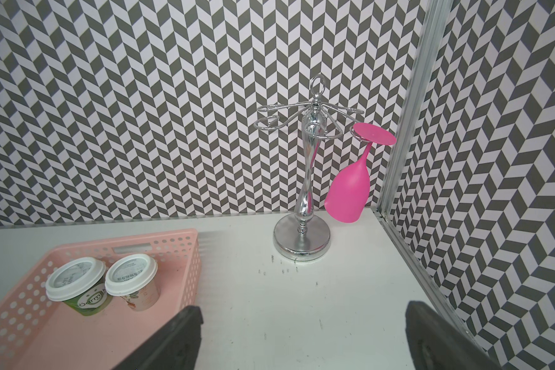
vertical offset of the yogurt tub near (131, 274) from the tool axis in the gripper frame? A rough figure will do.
The up/down move of the end effector in its own frame that lines it up with the yogurt tub near (131, 274) is 19 cm down.

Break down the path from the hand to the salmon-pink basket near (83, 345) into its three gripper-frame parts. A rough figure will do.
The move is 33 cm to the left, 26 cm down and 13 cm forward.

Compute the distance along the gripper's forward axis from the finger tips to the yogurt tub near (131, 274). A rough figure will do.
Roughly 20 cm.

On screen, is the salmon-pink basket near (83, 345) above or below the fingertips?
The salmon-pink basket near (83, 345) appears below the fingertips in the frame.

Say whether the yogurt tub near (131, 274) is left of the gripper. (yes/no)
Yes

